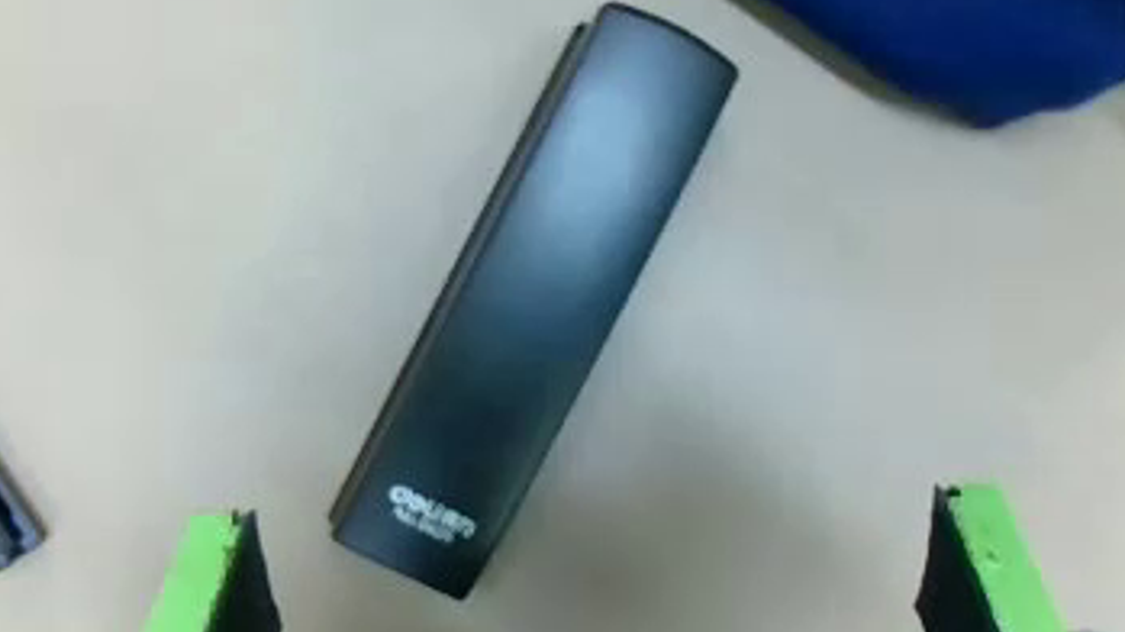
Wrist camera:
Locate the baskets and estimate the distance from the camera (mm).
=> No baskets in view, so I can't say.
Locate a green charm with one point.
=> I can't tell, because I don't see any green charm.
